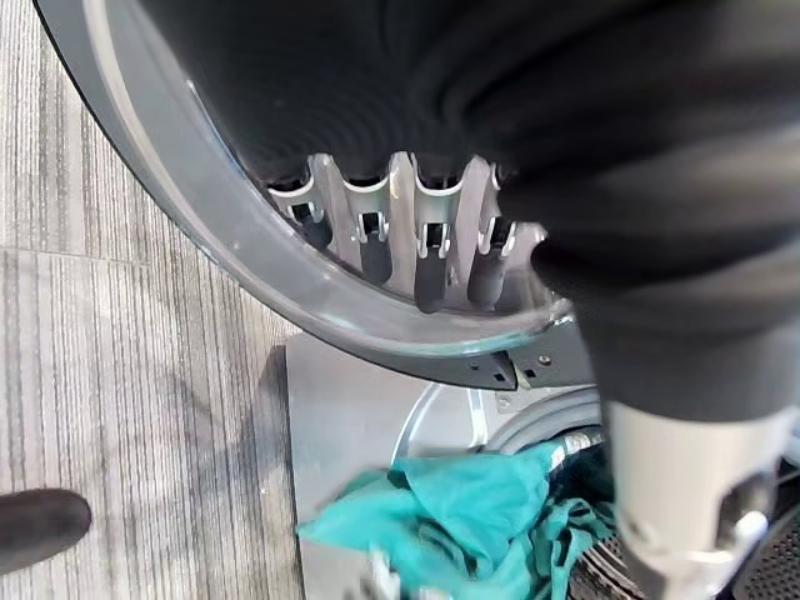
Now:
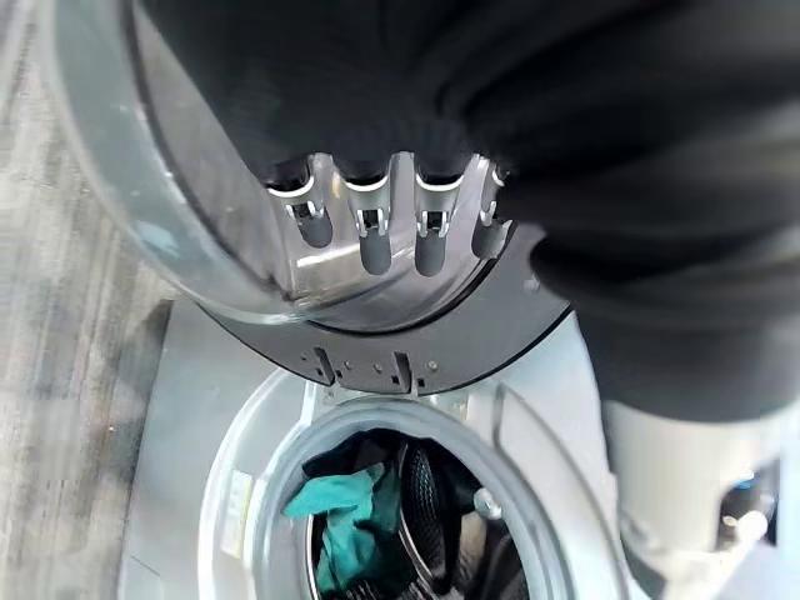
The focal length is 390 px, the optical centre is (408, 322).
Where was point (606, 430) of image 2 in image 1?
on the gripper
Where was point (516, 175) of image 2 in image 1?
on the gripper
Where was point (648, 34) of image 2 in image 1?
on the gripper
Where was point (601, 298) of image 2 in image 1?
on the gripper
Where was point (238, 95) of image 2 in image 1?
on the gripper
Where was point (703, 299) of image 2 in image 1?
on the gripper
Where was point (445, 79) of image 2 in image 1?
on the gripper
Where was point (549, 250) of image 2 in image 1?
on the gripper
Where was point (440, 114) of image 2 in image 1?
on the gripper
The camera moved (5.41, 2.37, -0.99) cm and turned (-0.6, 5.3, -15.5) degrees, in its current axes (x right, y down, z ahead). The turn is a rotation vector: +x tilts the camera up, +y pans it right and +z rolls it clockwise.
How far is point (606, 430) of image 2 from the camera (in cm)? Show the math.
In image 1: it moves with the camera, so can't triangulate
Estimated depth ≈ 10.0 cm
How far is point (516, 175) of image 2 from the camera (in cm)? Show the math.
In image 1: it moves with the camera, so can't triangulate
Estimated depth ≈ 7.1 cm
